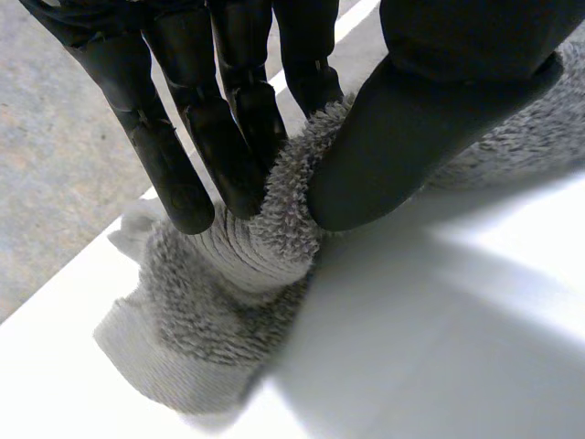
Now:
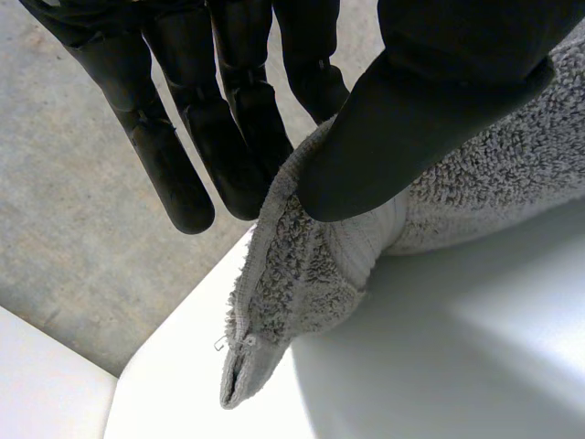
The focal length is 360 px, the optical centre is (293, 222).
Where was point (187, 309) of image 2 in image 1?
[57, 284]
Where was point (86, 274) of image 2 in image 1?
out of view
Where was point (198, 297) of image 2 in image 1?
[70, 271]
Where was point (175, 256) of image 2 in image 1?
[47, 224]
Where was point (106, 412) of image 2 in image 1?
out of view
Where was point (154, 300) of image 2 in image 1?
[18, 273]
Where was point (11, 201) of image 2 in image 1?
out of view
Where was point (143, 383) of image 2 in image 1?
out of view
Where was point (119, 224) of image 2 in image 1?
out of view
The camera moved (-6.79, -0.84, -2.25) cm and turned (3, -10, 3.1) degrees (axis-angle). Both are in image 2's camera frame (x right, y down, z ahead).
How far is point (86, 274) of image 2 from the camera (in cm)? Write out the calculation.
Match in image 1: out of view, so can't triangulate
Depth by eye ~ 55.9 cm
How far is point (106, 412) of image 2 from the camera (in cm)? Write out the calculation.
Match in image 1: out of view, so can't triangulate
Depth by eye ~ 50.3 cm
